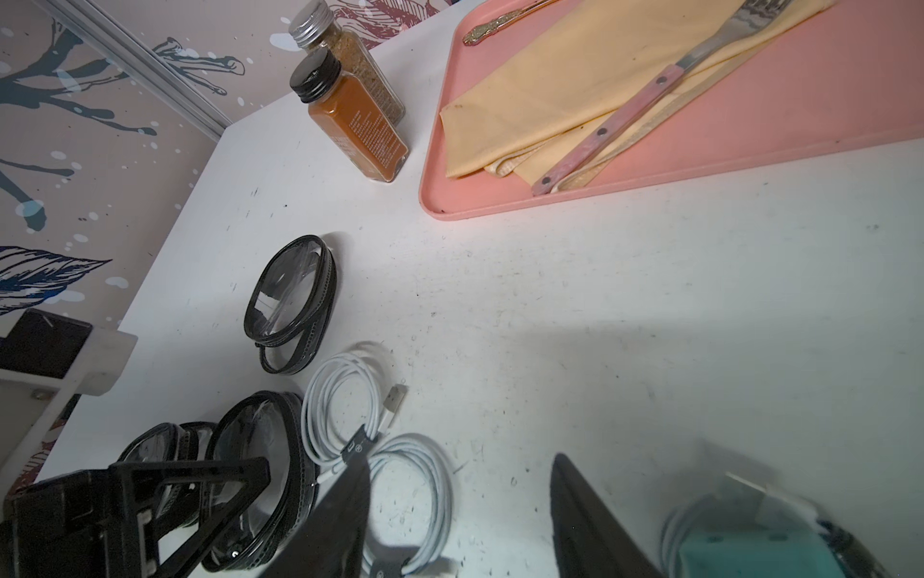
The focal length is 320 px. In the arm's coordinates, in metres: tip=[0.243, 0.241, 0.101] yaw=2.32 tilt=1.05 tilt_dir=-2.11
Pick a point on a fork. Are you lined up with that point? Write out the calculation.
Fork: pixel (742, 27)
Going straight down, the gripper lands at: (538, 477)
Offset right in the image ≈ 0.161 m
Offset up in the image ≈ 0.232 m
Image right, in the arm's axes = (cos(yaw), sin(yaw)) = (cos(2.32), sin(2.32)) = (-0.681, 0.732)
Image up, in the arm's axes = (-sin(yaw), cos(yaw)) = (-0.732, -0.681)
Move = offset right × image right + offset up × image up = 0.161 × (-0.681, 0.732) + 0.232 × (-0.732, -0.681) = (-0.279, -0.040) m
Goal = tip + move = (0.243, 0.241) + (-0.279, -0.040) = (-0.036, 0.201) m
Distance to move = √((-0.279)² + (-0.040)²) = 0.282 m
Lined up (within 0.02 m)? 0.282 ≥ 0.02, so no
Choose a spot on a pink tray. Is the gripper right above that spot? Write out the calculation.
Pink tray: pixel (829, 91)
Going straight down, the gripper lands at: (538, 477)
Offset right in the image ≈ 0.181 m
Offset up in the image ≈ 0.171 m
Image right, in the arm's axes = (cos(yaw), sin(yaw)) = (cos(2.32), sin(2.32)) = (-0.681, 0.732)
Image up, in the arm's axes = (-sin(yaw), cos(yaw)) = (-0.732, -0.681)
Move = offset right × image right + offset up × image up = 0.181 × (-0.681, 0.732) + 0.171 × (-0.732, -0.681) = (-0.248, 0.016) m
Goal = tip + move = (0.243, 0.241) + (-0.248, 0.016) = (-0.005, 0.257) m
Distance to move = √((-0.248)² + 0.016²) = 0.249 m
Lined up (within 0.02 m)? 0.249 ≥ 0.02, so no
